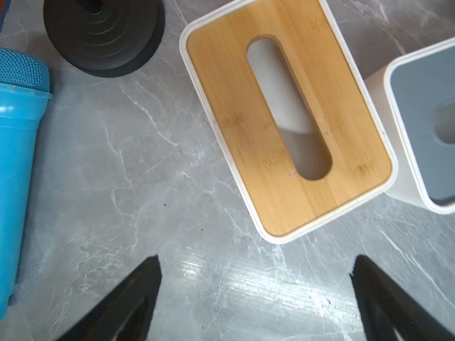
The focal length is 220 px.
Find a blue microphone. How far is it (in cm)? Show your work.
Pixel: (5, 182)
Edge pixels: (3, 316), (12, 50)
Size in the image = √((12 - 3)² + (316 - 50)²) = 266 px
Actual size ≈ 23.1 cm
Distance = focal length · actual size / size in the image = 220 · 23.1 / 266 = 19.1 cm
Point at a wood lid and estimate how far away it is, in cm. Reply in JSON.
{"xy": [287, 107], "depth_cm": 23.6}
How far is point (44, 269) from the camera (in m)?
0.221
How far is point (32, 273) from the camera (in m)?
0.220
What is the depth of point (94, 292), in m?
0.222
